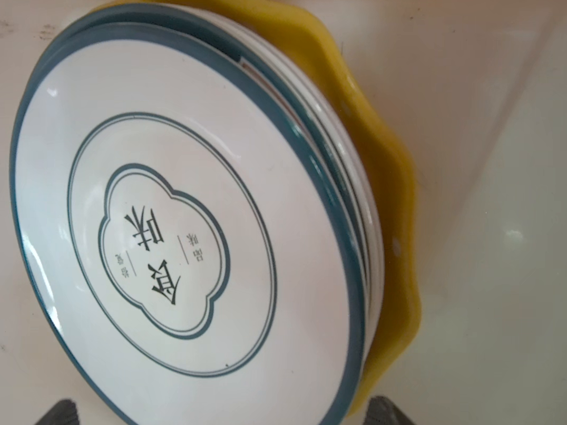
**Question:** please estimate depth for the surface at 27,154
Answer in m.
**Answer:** 0.153 m

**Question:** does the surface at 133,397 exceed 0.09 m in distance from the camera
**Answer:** yes

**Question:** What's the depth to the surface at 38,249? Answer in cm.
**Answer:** 16.8 cm

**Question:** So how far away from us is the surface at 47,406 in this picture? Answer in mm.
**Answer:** 178 mm

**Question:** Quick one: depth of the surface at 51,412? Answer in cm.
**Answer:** 7.5 cm

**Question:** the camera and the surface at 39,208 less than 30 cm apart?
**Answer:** yes

